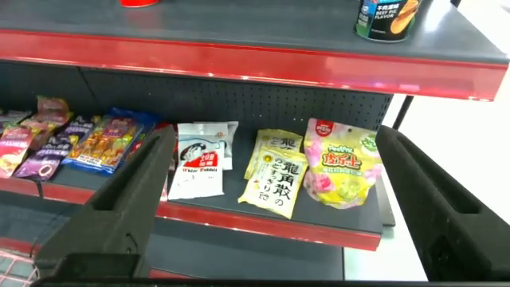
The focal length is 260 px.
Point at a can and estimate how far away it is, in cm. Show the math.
Location: (385, 22)
Edge pixels: (357, 21), (414, 21)
Size in pixels = 414 − 357 = 57 px
Real size ≈ 6.2 cm
Distance = focal length × real size / size in pixels = 260 × 6.2 / 57 = 28.3 cm
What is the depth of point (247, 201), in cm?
63.4
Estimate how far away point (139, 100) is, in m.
0.826
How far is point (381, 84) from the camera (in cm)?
30.2
